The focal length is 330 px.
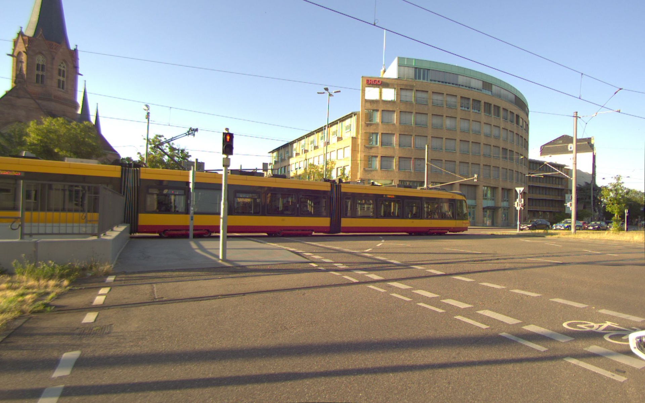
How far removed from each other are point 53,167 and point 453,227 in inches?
975

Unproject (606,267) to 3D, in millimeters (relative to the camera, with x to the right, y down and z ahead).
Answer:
(7713, 1662, 9067)

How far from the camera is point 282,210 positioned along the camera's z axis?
63.1ft

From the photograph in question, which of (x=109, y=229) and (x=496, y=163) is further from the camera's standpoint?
(x=496, y=163)

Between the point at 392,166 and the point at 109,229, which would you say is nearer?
the point at 109,229

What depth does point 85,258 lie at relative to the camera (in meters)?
7.03

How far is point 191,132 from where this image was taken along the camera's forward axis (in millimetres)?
17544

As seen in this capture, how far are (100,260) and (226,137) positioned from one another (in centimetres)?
379

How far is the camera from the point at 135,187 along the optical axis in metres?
15.6

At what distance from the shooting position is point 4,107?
6745cm

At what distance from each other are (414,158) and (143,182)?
4394cm

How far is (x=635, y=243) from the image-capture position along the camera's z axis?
17.8 m

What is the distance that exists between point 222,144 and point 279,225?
437 inches

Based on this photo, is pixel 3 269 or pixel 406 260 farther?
pixel 406 260

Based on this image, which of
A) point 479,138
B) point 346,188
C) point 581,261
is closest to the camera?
point 581,261

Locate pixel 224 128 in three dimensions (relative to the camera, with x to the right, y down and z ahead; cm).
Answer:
(-258, -187, 850)

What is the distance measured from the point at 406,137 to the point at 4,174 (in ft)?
157

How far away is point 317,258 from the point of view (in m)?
9.21

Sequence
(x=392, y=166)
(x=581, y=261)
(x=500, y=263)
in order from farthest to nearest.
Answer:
(x=392, y=166) > (x=581, y=261) > (x=500, y=263)

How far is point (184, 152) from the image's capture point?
50.8 m

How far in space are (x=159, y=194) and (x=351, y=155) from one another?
48542mm

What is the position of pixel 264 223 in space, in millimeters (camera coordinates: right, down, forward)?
(-3385, 1043, 18500)

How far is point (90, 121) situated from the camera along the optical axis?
177 ft
